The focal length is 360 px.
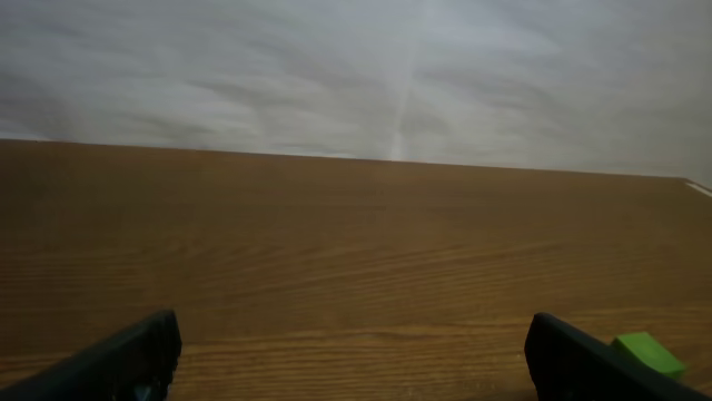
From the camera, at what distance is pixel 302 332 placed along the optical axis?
0.31 meters

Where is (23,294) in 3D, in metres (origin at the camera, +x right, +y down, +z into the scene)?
(-0.271, 0.078, 0.299)

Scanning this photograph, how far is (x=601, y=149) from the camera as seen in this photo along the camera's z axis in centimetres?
78.8

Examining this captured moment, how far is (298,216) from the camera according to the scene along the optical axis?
18.43 inches

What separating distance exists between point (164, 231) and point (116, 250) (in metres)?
0.05

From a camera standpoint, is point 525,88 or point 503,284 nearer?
point 503,284

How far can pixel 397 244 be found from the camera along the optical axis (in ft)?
1.47

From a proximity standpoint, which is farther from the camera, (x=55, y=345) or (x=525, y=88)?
(x=525, y=88)

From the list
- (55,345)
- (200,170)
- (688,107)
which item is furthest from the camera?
(688,107)

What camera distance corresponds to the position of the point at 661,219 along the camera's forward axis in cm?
63.8

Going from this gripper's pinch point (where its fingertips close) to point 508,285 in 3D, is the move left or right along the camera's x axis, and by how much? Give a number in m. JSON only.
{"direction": "right", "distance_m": 0.183}

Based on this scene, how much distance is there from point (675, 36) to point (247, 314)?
89.4 cm

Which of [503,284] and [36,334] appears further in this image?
[503,284]

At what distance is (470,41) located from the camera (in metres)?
0.60

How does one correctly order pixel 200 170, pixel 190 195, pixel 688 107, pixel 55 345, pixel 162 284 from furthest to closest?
pixel 688 107 > pixel 200 170 > pixel 190 195 > pixel 162 284 > pixel 55 345

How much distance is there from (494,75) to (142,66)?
576 mm

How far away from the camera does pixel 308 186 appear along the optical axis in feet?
1.79

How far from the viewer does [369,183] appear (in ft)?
1.92

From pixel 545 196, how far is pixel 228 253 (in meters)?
0.56

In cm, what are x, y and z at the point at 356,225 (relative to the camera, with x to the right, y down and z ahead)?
(1.1, 3.1, 47.0)

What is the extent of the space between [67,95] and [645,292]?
82.1 centimetres

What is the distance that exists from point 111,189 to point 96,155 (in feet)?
0.38

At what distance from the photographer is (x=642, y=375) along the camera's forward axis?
6.4 cm

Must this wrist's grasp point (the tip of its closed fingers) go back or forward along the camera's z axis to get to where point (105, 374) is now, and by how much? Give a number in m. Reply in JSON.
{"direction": "back", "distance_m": 0.023}

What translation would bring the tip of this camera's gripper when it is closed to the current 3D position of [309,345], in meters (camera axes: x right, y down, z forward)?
(-0.032, 0.084, 0.201)

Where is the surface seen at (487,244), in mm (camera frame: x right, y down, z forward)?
(186, 57, 480)

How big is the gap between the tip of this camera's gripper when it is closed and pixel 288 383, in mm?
201
